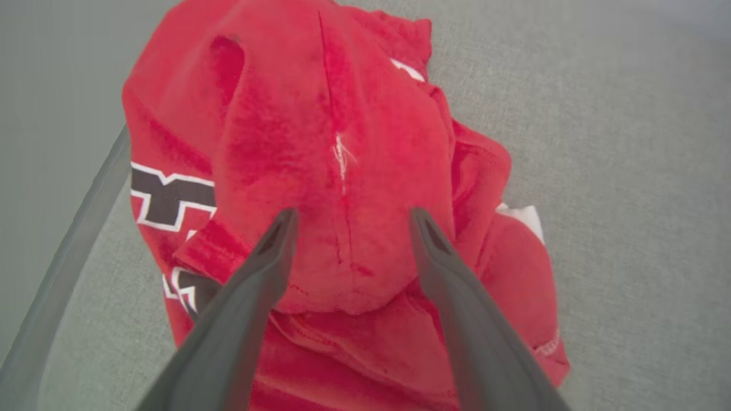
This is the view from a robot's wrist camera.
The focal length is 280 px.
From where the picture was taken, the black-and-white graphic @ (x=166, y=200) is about 0.142 m away.
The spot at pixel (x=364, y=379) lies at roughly 0.123 m from the camera.
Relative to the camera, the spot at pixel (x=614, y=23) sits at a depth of 0.233 m.
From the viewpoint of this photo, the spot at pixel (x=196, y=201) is 0.142 m away.
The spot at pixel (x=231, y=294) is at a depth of 0.069 m.
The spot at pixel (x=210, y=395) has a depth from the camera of 0.051 m.
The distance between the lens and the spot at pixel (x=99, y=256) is 0.168 m.
